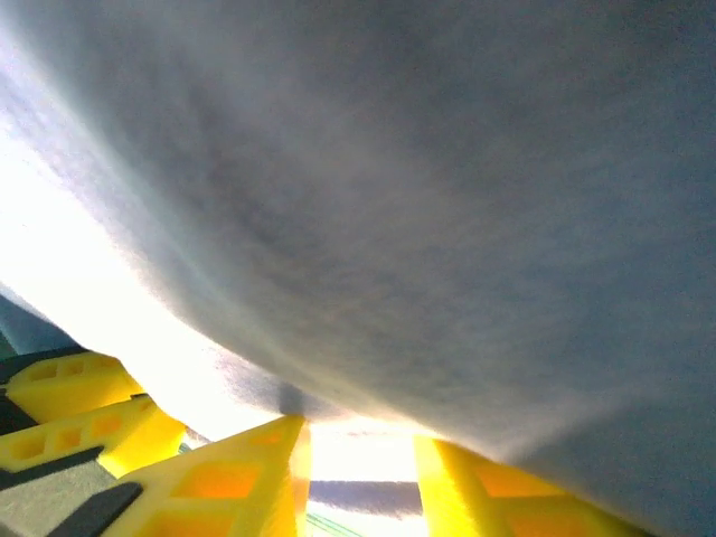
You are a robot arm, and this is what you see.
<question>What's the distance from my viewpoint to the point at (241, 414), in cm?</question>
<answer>Roughly 10.9 cm.</answer>
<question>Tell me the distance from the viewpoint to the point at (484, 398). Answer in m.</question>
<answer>I'd estimate 0.060 m.</answer>
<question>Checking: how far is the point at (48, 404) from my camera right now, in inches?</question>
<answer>The depth is 7.0 in.</answer>
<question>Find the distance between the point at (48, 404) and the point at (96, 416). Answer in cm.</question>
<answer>About 3.2 cm apart.</answer>
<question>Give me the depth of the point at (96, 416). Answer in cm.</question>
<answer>About 16.2 cm from the camera.</answer>
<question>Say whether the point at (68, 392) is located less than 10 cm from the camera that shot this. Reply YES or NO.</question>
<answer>NO</answer>
